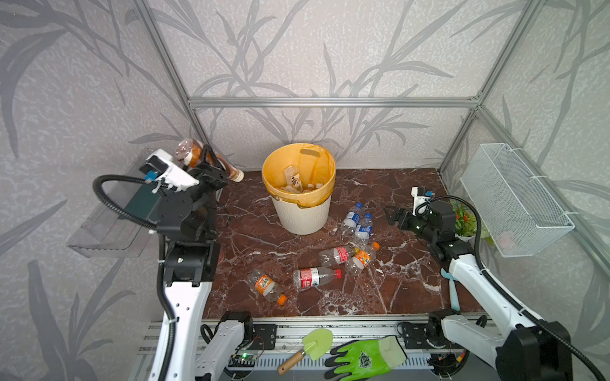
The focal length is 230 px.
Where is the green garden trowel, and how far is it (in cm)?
(315, 343), 73.2 cm
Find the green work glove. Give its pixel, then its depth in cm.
(357, 360), 69.6 cm
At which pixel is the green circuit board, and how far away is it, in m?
(235, 361), 0.730 m
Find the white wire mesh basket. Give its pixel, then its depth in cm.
(527, 224), 61.9 cm
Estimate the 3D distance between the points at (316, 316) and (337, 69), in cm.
89.4
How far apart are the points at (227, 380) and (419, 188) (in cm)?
80.8
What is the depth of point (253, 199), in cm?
111.5
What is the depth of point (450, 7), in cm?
74.3
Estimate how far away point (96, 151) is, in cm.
59.7
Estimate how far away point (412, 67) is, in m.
0.879
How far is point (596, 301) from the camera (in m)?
0.579
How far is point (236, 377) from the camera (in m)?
0.686
